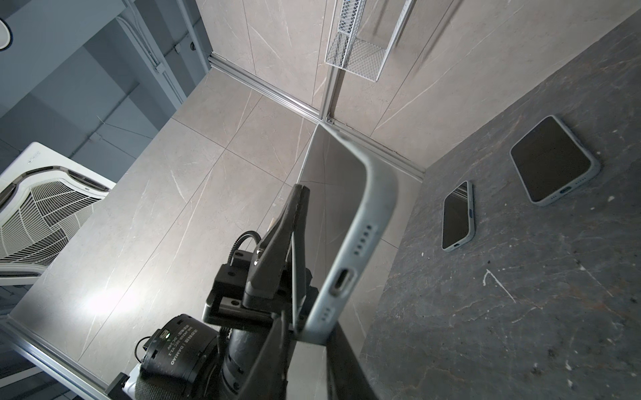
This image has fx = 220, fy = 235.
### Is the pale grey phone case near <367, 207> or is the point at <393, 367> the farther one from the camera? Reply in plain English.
Looks like the point at <393, 367>.

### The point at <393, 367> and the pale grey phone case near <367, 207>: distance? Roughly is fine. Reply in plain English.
Approximately 514 millimetres.

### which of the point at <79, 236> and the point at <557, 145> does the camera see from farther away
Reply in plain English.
the point at <79, 236>

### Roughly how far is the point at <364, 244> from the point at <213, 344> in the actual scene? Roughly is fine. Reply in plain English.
Around 204 millimetres.

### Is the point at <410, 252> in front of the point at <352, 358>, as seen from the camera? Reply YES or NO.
NO

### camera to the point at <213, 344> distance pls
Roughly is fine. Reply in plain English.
Estimated at 205 millimetres.

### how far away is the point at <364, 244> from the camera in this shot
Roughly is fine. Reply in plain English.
The depth is 66 millimetres.

